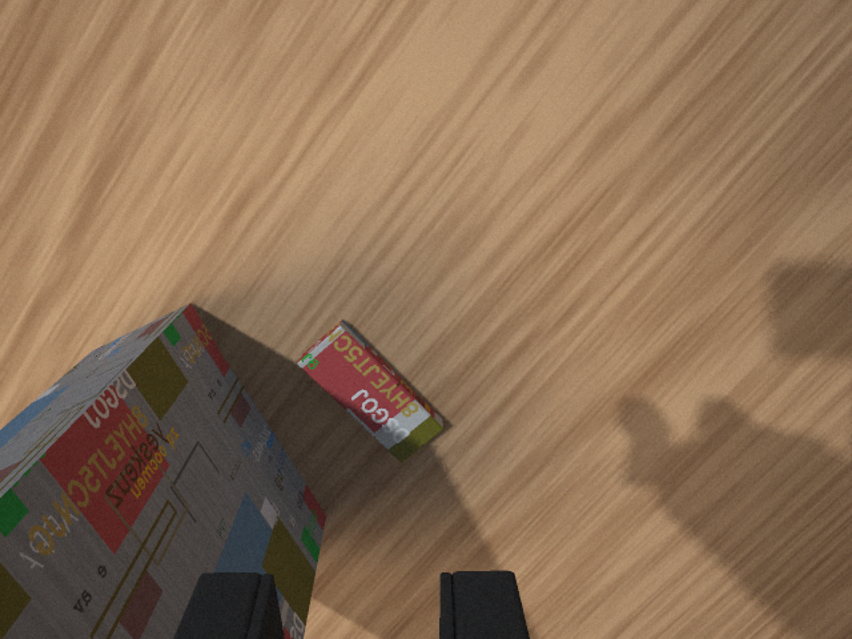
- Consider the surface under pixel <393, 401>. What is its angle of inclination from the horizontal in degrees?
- 0°
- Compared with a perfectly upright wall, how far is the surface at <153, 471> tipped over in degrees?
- 0°
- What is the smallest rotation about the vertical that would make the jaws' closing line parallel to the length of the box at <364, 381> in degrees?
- 49°
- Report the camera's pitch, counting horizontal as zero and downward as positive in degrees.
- 70°
